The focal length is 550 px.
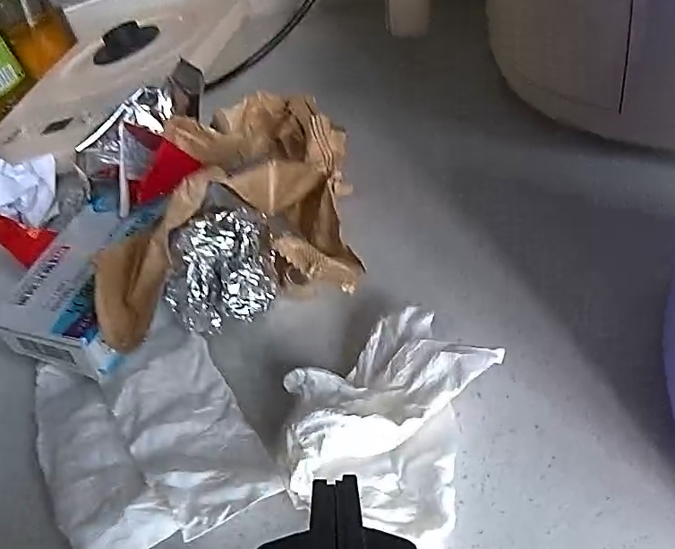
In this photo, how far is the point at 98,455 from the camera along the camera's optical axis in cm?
17.4

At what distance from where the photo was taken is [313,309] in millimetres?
213

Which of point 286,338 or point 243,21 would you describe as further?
point 243,21

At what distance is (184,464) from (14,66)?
43.0 centimetres

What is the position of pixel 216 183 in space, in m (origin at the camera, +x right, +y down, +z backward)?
(-0.044, -0.034, -0.199)

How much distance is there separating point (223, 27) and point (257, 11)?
0.080 meters

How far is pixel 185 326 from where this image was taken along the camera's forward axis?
20.5 centimetres

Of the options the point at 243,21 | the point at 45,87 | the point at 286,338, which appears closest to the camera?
the point at 286,338

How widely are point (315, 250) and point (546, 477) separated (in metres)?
0.105

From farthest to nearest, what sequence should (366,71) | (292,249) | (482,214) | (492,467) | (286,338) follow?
1. (366,71)
2. (482,214)
3. (286,338)
4. (292,249)
5. (492,467)

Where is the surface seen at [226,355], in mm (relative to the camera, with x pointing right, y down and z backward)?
(-42, 30, -206)

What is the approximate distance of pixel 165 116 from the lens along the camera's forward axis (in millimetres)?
260

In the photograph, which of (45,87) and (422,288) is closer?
(422,288)

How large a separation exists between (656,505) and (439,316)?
10.2 cm

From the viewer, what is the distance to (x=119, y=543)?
154mm

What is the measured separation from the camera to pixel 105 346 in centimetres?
19.2

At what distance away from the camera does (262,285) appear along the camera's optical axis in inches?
7.83

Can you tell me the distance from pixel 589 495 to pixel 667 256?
11.0cm

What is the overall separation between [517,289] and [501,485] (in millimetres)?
78

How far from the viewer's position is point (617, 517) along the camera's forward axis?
13.9cm

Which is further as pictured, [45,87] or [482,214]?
[45,87]

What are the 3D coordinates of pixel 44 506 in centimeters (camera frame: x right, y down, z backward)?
(-11.3, 8.6, -17.5)

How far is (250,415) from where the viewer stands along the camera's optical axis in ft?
0.614
